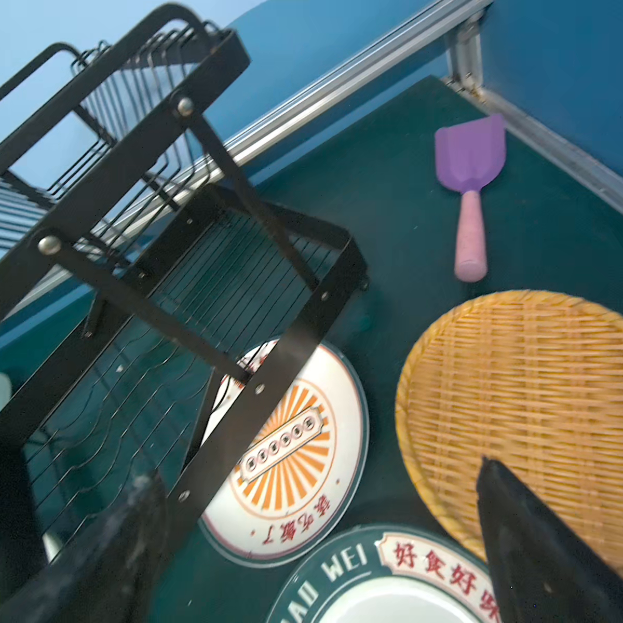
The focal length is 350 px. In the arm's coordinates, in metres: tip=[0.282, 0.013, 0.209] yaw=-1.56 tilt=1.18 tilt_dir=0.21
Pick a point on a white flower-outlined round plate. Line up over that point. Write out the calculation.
White flower-outlined round plate: pixel (276, 507)
Spot straight below the gripper: (431, 537)
Gap right in the picture ≈ -0.123 m
Gap up in the picture ≈ 0.024 m
Picture right, in the arm's axes = (cos(yaw), sin(yaw)) = (cos(-1.56), sin(-1.56)) = (0.011, -1.000)
Picture up, in the arm's axes = (-sin(yaw), cos(yaw)) = (1.000, 0.011)
Move = gap right · picture right + gap up · picture up = -0.123 · (0.011, -1.000) + 0.024 · (1.000, 0.011) = (0.023, 0.123) m
Target = tip + move = (0.282, 0.013) + (0.023, 0.123) = (0.305, 0.136) m
Length of the move = √(0.023² + 0.123²) = 0.125 m
Already lined up (within 0.02 m)? 0.125 ≥ 0.02, so no
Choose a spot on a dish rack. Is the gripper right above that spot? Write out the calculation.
Dish rack: pixel (214, 271)
Spot straight below the gripper: (431, 537)
Gap right in the picture ≈ -0.236 m
Gap up in the picture ≈ 0.297 m
Picture right, in the arm's axes = (cos(yaw), sin(yaw)) = (cos(-1.56), sin(-1.56)) = (0.011, -1.000)
Picture up, in the arm's axes = (-sin(yaw), cos(yaw)) = (1.000, 0.011)
Move = gap right · picture right + gap up · picture up = -0.236 · (0.011, -1.000) + 0.297 · (1.000, 0.011) = (0.294, 0.239) m
Target = tip + move = (0.282, 0.013) + (0.294, 0.239) = (0.576, 0.252) m
Length of the move = √(0.294² + 0.239²) = 0.379 m
Lined up (within 0.02 m)? 0.379 ≥ 0.02, so no
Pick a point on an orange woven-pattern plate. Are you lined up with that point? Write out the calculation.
Orange woven-pattern plate: pixel (539, 383)
Spot straight below the gripper: (431, 537)
Gap right in the picture ≈ 0.092 m
Gap up in the picture ≈ 0.084 m
Picture right, in the arm's axes = (cos(yaw), sin(yaw)) = (cos(-1.56), sin(-1.56)) = (0.011, -1.000)
Picture up, in the arm's axes = (-sin(yaw), cos(yaw)) = (1.000, 0.011)
Move = gap right · picture right + gap up · picture up = 0.092 · (0.011, -1.000) + 0.084 · (1.000, 0.011) = (0.085, -0.091) m
Target = tip + move = (0.282, 0.013) + (0.085, -0.091) = (0.367, -0.078) m
Length of the move = √(0.085² + (-0.091)²) = 0.125 m
Lined up (within 0.02 m)? 0.125 ≥ 0.02, so no
